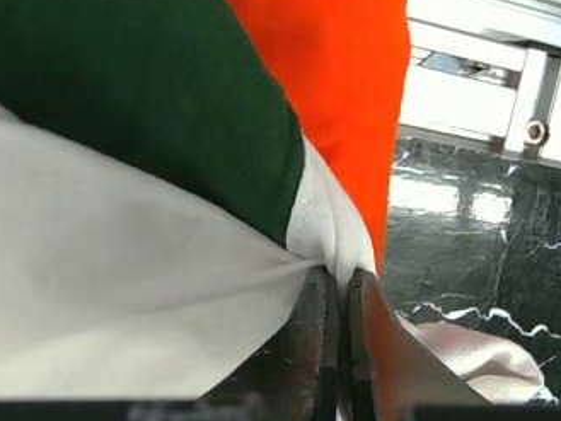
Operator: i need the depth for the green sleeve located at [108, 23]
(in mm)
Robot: About 159 millimetres.
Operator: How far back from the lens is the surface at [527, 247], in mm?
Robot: Approximately 281 millimetres.
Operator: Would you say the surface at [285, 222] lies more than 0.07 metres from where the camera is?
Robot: yes
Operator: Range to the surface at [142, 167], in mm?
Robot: Close to 165 millimetres.
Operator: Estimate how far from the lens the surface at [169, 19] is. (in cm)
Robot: It's about 15.7 centimetres away.
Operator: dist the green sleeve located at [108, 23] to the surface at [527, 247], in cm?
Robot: Around 20.0 centimetres, point to point.
